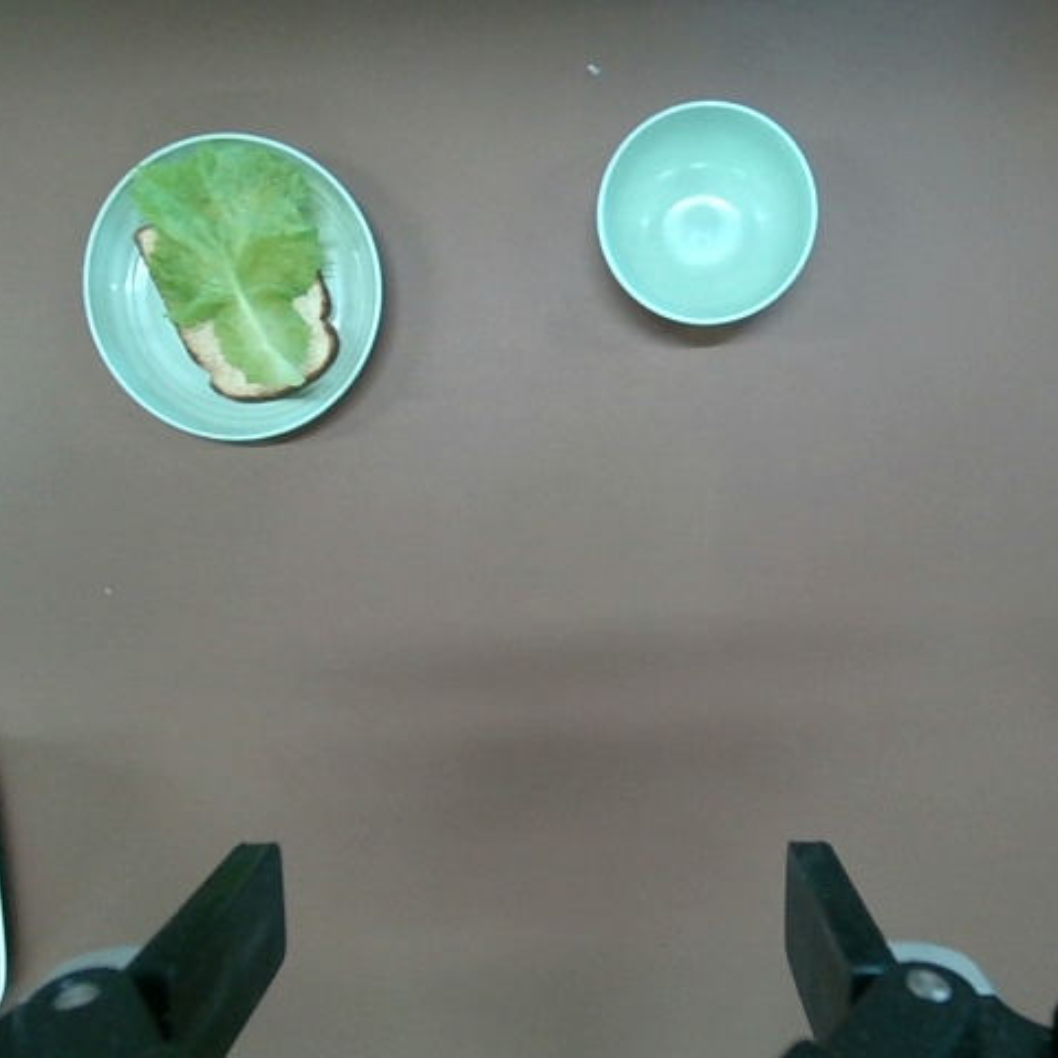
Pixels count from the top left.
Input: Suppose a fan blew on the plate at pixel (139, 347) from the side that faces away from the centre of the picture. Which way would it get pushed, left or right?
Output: right
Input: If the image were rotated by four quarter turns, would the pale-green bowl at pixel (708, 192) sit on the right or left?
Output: right
